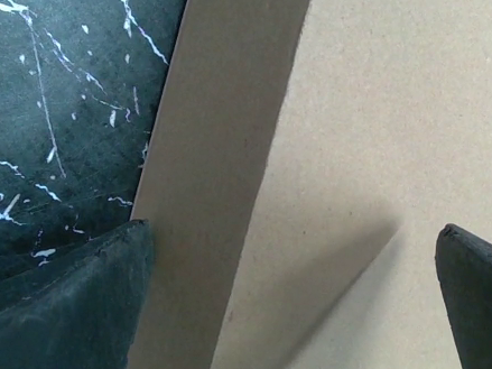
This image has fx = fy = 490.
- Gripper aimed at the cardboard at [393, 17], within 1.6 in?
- no
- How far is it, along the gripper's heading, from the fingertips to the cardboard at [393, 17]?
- That'd be 43 mm.
